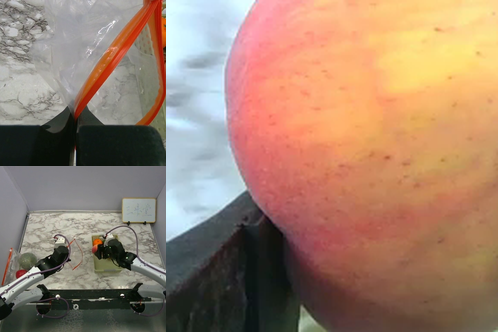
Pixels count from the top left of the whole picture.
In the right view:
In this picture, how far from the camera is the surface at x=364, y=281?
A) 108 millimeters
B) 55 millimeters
A
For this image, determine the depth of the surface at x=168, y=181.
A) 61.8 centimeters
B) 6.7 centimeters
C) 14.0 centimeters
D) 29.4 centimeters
D
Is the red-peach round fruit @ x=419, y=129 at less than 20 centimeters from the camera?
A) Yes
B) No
A
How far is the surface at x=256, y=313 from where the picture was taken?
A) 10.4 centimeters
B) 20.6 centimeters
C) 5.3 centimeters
A
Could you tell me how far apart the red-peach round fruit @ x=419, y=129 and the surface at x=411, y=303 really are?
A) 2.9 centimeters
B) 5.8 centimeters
A
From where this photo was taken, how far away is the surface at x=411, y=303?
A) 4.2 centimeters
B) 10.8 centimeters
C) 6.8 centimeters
B
